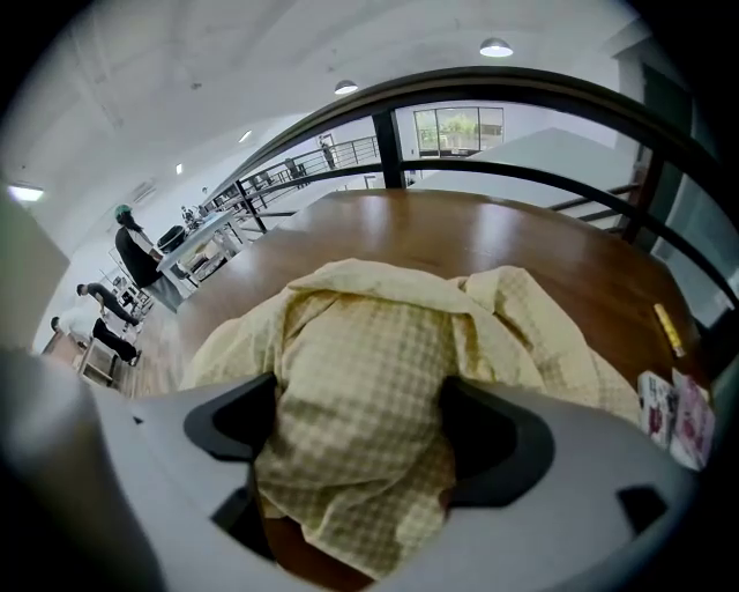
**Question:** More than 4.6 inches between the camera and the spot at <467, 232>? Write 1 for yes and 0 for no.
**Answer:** 1

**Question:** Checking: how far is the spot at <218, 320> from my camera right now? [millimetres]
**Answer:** about 237 millimetres

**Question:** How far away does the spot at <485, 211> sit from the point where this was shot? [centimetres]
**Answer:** about 26.7 centimetres

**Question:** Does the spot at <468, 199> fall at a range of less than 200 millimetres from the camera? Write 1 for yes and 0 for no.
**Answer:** 0

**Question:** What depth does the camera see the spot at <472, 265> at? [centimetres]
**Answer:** about 18.9 centimetres

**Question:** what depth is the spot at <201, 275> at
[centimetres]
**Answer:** about 120.0 centimetres

